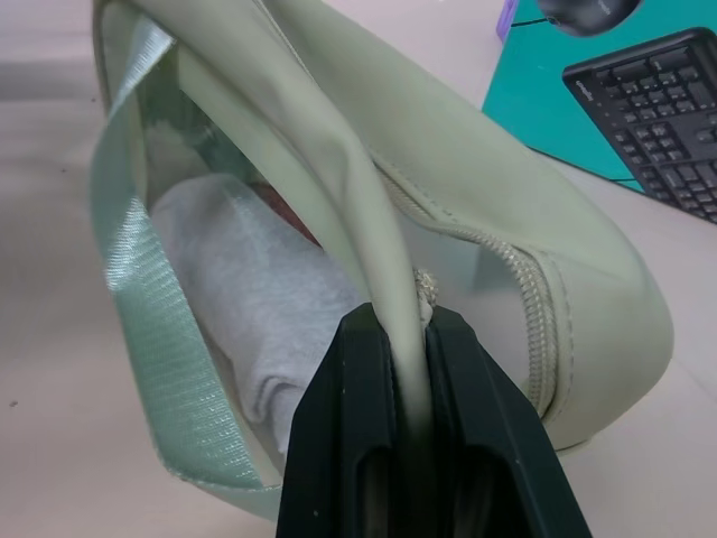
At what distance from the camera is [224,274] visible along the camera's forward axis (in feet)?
0.529

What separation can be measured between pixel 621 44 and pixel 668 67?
3.6 cm

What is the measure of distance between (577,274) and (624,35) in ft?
1.036

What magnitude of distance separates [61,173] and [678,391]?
421 millimetres

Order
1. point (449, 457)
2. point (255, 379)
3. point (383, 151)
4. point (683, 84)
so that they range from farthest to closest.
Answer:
1. point (683, 84)
2. point (255, 379)
3. point (383, 151)
4. point (449, 457)

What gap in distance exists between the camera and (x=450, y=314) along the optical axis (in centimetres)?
8.2

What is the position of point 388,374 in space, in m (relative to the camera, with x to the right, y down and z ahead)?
(0.006, 0.016, 0.067)

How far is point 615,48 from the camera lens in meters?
0.317

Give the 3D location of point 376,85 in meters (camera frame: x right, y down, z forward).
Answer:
(0.007, -0.048, 0.117)

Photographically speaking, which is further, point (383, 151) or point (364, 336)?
point (383, 151)

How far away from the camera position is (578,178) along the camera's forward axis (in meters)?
0.376

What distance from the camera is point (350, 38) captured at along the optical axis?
11.9cm

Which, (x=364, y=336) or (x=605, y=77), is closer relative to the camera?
(x=364, y=336)

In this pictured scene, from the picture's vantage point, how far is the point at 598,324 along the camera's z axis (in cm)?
8.9

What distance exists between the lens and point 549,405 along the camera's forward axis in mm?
89

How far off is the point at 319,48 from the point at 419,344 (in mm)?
87

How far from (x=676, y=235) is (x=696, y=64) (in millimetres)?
123

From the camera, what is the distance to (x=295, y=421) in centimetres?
6.2

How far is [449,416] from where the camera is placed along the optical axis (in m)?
0.063

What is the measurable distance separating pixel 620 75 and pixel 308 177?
330 mm

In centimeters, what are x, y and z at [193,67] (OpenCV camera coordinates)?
(-4.4, -5.5, 12.1)

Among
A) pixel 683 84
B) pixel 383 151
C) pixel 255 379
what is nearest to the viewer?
pixel 383 151
